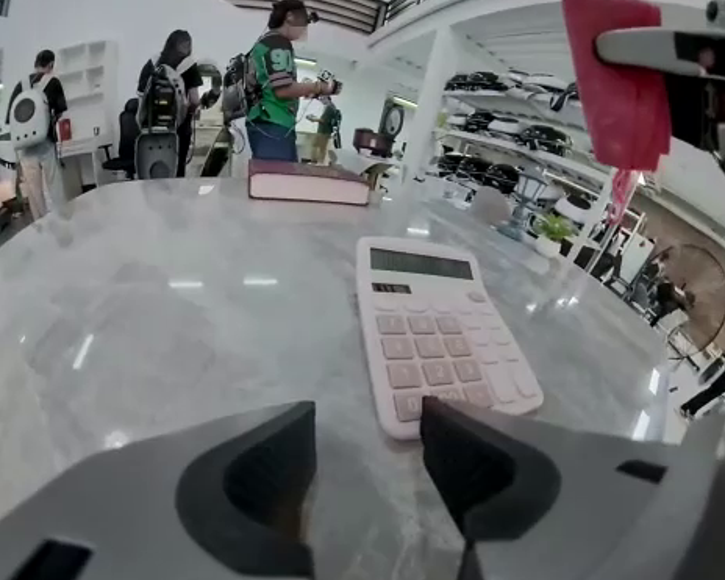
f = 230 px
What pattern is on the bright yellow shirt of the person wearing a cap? The shirt is mainly green, not yellow.
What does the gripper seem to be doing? It seems to be reaching over a table to pick up or move a calculator.
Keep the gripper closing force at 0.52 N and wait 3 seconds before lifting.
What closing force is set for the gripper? The gripper closing force is set to 0.52 N.
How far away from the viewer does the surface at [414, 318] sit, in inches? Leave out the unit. 6.0
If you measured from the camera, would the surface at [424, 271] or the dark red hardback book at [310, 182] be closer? surface at [424, 271]
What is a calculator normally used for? It is used for working out sums and other arithmetic.
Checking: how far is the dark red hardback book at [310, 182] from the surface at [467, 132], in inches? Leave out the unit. 85.0
